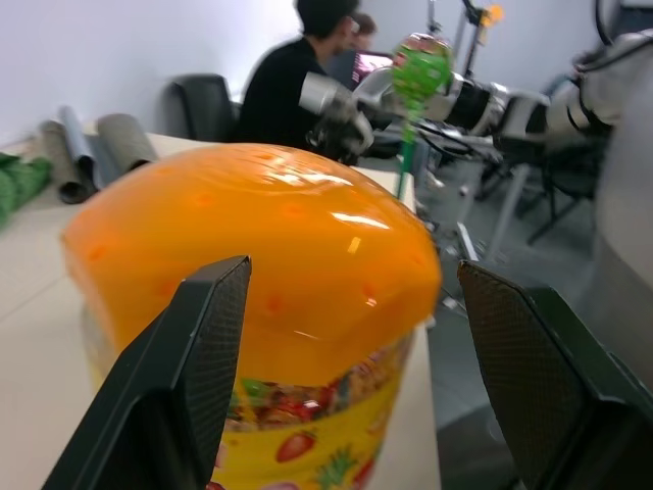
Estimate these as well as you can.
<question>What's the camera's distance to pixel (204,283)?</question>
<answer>about 78 mm</answer>
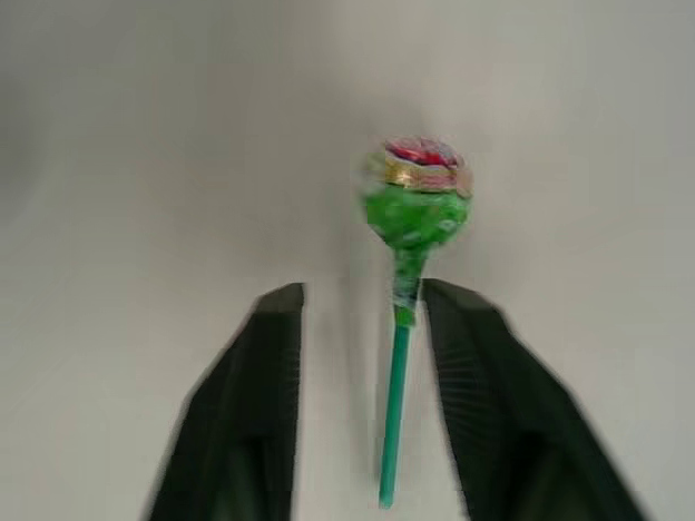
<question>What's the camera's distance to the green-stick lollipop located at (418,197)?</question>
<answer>about 93 mm</answer>
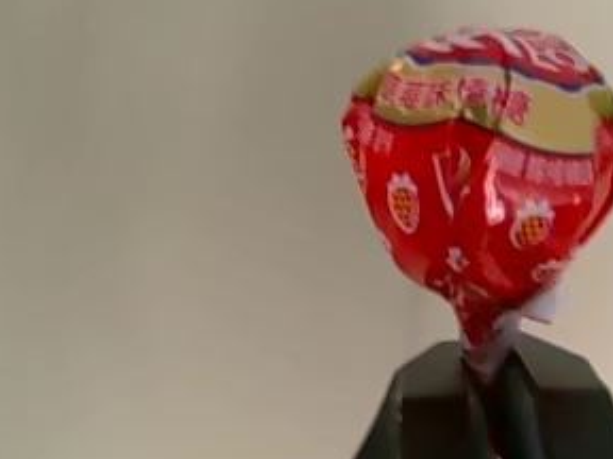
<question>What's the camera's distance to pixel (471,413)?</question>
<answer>about 76 mm</answer>
